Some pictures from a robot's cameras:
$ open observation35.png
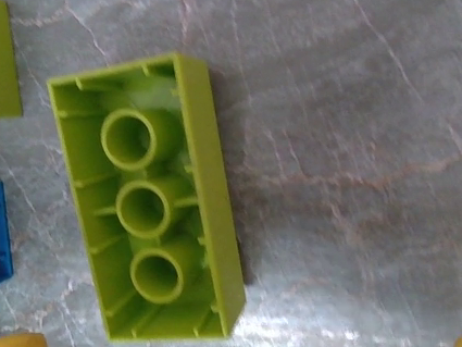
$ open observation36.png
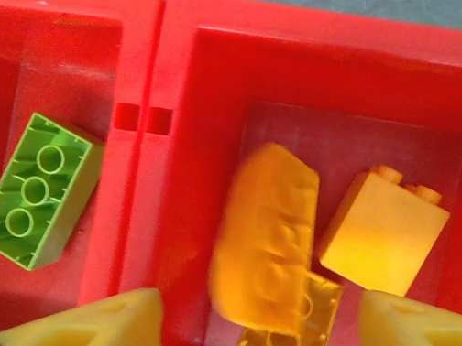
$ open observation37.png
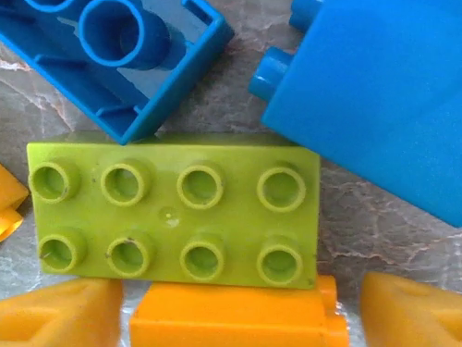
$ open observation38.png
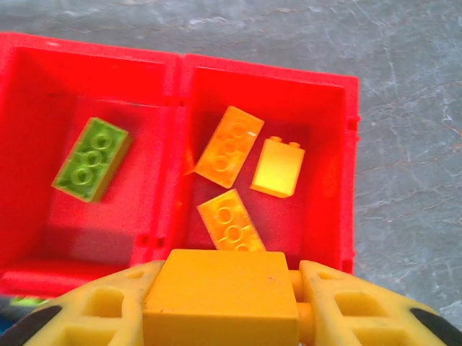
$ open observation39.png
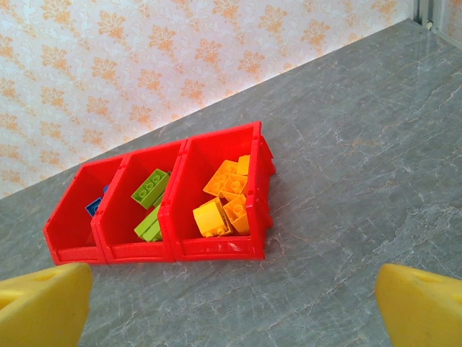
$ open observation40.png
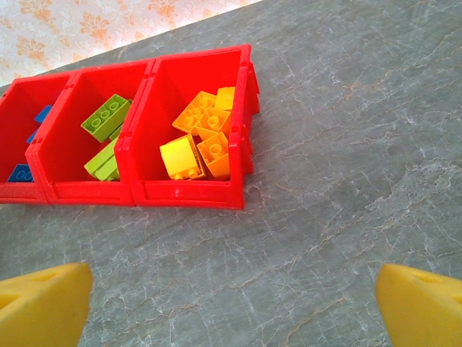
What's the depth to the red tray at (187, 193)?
~279 millimeters
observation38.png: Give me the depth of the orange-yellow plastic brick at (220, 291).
~68 millimeters
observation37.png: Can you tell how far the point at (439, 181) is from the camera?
~58 millimeters
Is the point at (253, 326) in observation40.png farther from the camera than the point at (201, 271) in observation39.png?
no
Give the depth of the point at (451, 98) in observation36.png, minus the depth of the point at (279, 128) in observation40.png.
-242 millimeters
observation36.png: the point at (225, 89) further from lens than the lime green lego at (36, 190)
no
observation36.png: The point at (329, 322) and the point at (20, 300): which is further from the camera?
the point at (20, 300)
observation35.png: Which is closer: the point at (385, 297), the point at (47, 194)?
the point at (385, 297)
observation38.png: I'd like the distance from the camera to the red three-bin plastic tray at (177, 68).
~185 millimeters
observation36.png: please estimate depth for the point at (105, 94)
~183 millimeters
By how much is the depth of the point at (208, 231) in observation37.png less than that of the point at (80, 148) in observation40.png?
299 millimeters
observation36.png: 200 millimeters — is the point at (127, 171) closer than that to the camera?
yes
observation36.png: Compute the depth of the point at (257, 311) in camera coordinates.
~118 millimeters
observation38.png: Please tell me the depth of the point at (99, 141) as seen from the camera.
~233 millimeters
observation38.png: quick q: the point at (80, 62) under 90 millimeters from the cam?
no
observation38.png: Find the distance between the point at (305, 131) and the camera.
~257 millimeters
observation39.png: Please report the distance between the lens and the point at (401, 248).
~293 millimeters
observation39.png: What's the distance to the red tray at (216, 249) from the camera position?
~336 millimeters
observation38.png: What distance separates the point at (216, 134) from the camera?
~232 millimeters
